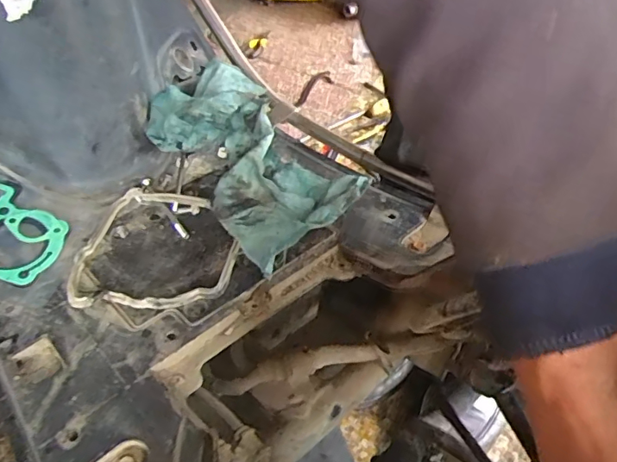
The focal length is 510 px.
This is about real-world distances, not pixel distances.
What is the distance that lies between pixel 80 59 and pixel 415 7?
0.37m

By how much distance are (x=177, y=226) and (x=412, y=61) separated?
325 mm

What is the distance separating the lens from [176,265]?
45.1 centimetres

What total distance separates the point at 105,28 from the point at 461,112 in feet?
1.34

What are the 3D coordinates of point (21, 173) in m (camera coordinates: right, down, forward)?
(-0.285, -0.057, 0.497)

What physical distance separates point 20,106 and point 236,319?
284 millimetres

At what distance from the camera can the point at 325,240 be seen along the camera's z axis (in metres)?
0.47

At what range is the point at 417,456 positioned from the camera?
0.43 m

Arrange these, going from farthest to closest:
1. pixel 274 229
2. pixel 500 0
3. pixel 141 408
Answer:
pixel 274 229, pixel 141 408, pixel 500 0

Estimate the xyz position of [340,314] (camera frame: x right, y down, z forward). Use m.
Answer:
(0.034, 0.089, 0.548)

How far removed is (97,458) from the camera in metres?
0.32

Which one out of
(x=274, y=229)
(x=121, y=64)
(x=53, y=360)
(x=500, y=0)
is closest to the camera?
(x=500, y=0)

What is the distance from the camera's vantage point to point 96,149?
1.676 feet

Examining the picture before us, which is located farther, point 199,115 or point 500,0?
point 199,115

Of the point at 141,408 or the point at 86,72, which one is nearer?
the point at 141,408

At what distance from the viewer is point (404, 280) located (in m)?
0.41

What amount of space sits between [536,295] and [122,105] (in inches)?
17.60

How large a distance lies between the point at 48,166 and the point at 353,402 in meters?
0.36

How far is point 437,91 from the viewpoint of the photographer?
20.9cm

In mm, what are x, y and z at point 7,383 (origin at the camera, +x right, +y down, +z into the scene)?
(-220, 111, 365)

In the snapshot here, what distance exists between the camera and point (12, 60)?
43.1 cm

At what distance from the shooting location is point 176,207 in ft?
1.65
